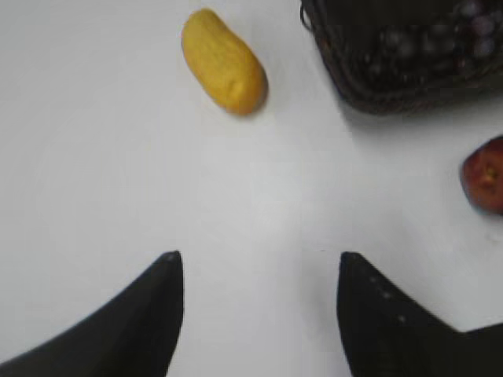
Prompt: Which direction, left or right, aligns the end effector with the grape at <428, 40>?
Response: right

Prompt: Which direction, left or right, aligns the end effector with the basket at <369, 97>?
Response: right

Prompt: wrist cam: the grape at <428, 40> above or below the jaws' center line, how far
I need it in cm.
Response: up 6.0

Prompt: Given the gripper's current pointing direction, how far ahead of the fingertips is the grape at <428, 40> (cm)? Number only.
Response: 28.7

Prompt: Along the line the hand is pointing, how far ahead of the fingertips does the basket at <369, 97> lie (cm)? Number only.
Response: 19.5

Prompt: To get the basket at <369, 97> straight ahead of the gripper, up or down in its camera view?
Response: up

